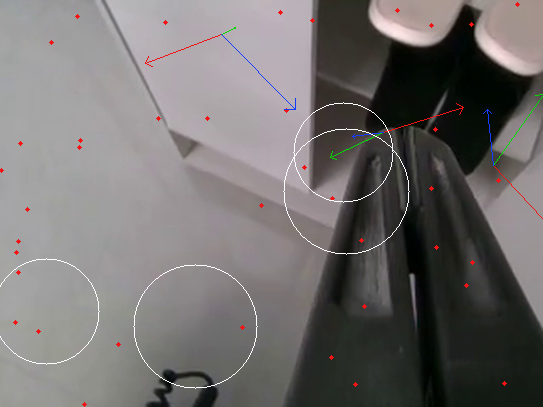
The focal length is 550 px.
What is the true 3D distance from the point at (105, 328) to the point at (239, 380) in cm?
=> It comes to 28.1 cm.
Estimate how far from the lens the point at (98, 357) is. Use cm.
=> It's roughly 112.0 cm from the lens.
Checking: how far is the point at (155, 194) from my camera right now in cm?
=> 118.4 cm or so.
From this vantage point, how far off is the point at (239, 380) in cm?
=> Roughly 107.6 cm from the viewpoint.
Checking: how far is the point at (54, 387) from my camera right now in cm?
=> It's about 111.5 cm away.
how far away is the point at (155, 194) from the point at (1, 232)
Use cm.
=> Straight line: 31.6 cm.
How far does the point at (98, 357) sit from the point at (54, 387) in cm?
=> ~9.2 cm
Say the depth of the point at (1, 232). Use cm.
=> Around 120.8 cm.
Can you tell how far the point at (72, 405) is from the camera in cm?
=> About 110.1 cm from the camera.
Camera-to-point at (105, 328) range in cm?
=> 113.2 cm.
